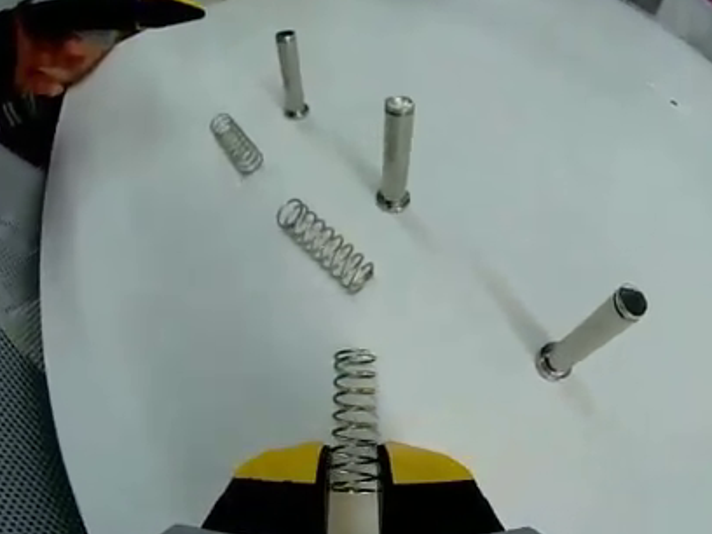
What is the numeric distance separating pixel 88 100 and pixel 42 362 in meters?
0.29

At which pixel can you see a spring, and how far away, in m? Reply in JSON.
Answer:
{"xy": [355, 393], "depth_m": 0.130}

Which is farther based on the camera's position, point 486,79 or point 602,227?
point 486,79

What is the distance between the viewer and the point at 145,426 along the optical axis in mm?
123

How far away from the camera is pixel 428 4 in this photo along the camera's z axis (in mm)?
368

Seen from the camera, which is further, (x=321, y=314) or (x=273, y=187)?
(x=273, y=187)

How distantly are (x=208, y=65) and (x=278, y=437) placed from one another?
12.49 inches

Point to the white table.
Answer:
(676, 100)

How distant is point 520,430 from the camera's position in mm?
119

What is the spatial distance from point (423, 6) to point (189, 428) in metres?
0.47

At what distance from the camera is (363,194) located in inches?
7.26

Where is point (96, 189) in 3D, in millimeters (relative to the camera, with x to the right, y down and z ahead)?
(-175, -56, 203)

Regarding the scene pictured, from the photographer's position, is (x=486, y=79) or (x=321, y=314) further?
(x=486, y=79)

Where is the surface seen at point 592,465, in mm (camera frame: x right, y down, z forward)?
(95, 76, 108)

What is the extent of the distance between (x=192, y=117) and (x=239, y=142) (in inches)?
2.47

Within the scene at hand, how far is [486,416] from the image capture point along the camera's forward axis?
124 mm

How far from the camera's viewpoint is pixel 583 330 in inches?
4.23

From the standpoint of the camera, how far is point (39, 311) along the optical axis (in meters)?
0.17

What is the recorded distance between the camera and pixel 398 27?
318mm
